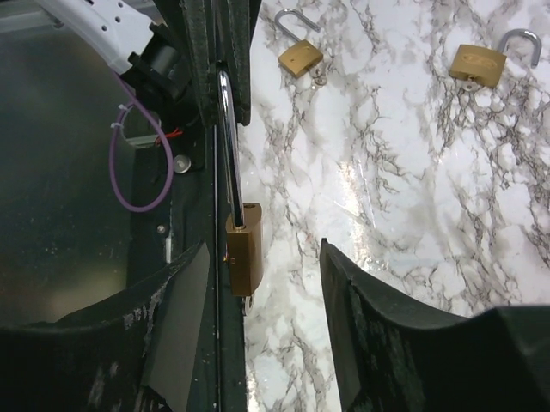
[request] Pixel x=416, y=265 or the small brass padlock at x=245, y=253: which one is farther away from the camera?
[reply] pixel x=416, y=265
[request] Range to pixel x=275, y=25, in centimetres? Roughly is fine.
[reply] 57
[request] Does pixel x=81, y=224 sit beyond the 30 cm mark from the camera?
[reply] yes
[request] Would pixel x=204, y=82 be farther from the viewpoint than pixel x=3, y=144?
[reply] no
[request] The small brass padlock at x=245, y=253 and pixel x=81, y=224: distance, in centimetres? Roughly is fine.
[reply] 47
